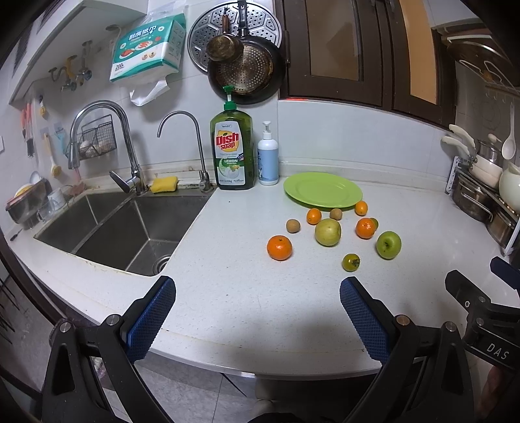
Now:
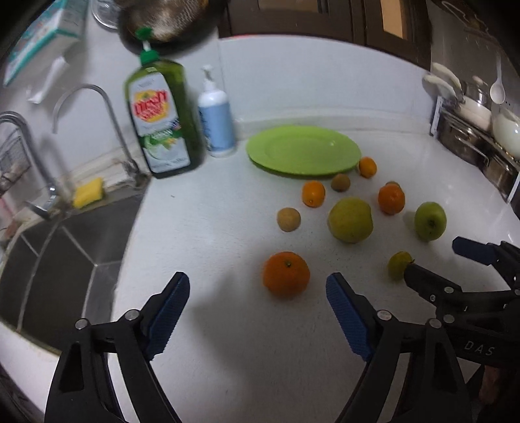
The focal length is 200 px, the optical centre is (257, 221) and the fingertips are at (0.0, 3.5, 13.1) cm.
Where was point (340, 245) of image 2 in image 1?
[318, 246]
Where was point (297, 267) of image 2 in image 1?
[285, 244]
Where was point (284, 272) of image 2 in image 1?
[277, 243]
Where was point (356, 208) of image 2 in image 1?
[328, 223]
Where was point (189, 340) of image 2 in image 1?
[217, 268]
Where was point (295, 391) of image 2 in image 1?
[262, 304]
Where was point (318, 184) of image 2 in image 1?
[317, 210]
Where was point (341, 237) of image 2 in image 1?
[318, 240]
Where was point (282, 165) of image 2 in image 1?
[302, 197]
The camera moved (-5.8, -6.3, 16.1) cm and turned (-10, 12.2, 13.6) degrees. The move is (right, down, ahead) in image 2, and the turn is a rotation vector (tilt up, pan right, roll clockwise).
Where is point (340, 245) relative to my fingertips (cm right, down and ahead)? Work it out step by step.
In image 1: (318, 246)
Lens distortion: small
Without the rotation = (318, 246) rotated by (10, -12.2, -13.6) degrees = (274, 201)
Disparity in x = 274 - 340 = -66 px
Pixels from centre = 274 - 257 = 17 px
Depth = (focal length * move right - pixels from centre * move ahead) / disparity = (200 * (-5.8) - 17 * 16.1) / (-66) = (-1160 - 273.7) / (-66) = -1433.7 / (-66) = 21.7 cm
Right of the camera ~ 9.7 cm
Down from the camera ~ 2.9 cm
From the fingertips = (right, down, depth) - fingertips = (9.7, 2.9, 21.7) - (0.0, 3.5, 13.1) = (9.7, -0.6, 8.6) cm
Between the fingers? no
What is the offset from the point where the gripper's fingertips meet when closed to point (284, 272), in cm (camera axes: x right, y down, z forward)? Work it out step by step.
In image 1: (277, 243)
Lens distortion: small
Without the rotation = (277, 243) rotated by (10, -12.2, -13.6) degrees = (235, 208)
Disparity in y = 208 - 272 = -64 px
Pixels from centre = 208 - 221 = -13 px
Depth = (focal length * move down - pixels from centre * move ahead) / disparity = (200 * (-6.3) - (-13) * 16.1) / (-64) = (-1260 - (-209.3)) / (-64) = -1050.7 / (-64) = 16.4 cm
Right of the camera = (x - centre x) * depth / focal length = (284 - 257) * 16.4 / 200 = 2.2 cm
Down from the camera = (y - centre y) * depth / focal length = (272 - 221) * 16.4 / 200 = 4.2 cm
From the fingertips = (right, down, depth) - fingertips = (2.2, 4.2, 16.4) - (0.0, 3.5, 13.1) = (2.2, 0.7, 3.3) cm
Between the fingers? no
